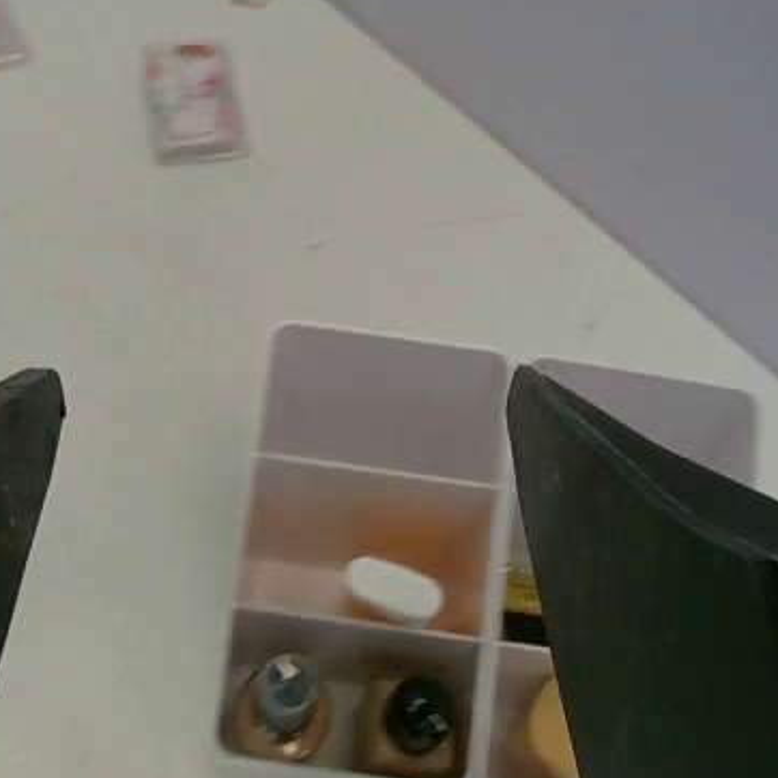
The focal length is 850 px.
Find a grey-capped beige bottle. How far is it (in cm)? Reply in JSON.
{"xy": [282, 714], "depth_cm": 27.8}
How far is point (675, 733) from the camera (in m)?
0.083
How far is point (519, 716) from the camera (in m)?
0.322
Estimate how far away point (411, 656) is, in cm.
30.8
